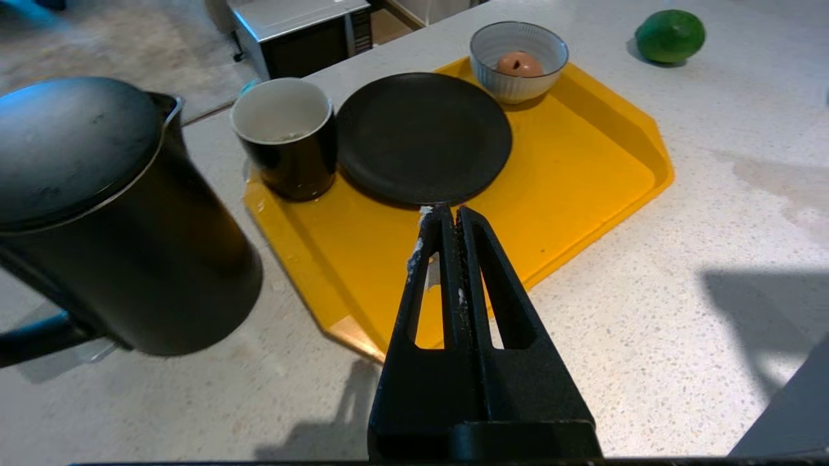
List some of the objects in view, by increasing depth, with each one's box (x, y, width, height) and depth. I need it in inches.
1. black kettle: [0, 77, 262, 290], 9.0 in
2. black mug: [231, 78, 106, 123], 16.8 in
3. black plate: [337, 72, 175, 133], 19.1 in
4. yellow tray: [245, 64, 429, 297], 19.2 in
5. brown egg: [497, 50, 47, 27], 20.0 in
6. white ribbed bowl: [470, 21, 99, 83], 20.9 in
7. green lime: [635, 10, 70, 53], 21.9 in
8. microwave oven: [232, 0, 140, 81], 63.4 in

